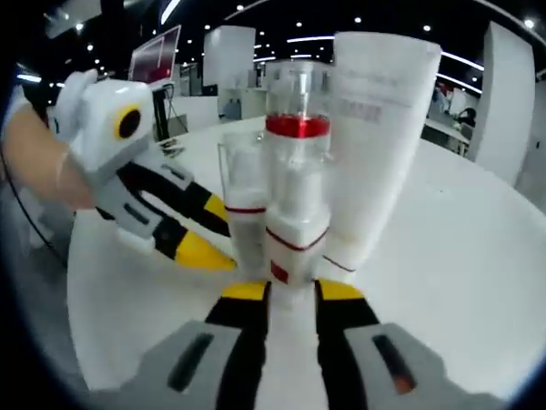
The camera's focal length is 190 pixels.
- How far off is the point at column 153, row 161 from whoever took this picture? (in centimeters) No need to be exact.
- Approximately 14 centimeters
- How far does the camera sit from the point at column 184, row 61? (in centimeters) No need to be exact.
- Approximately 402 centimeters
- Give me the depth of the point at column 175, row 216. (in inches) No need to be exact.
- Approximately 9 inches
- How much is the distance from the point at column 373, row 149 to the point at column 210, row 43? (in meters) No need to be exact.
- Approximately 5.29 meters
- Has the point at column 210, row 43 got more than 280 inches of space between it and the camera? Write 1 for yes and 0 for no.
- 0
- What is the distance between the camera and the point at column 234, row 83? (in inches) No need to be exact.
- Approximately 148 inches
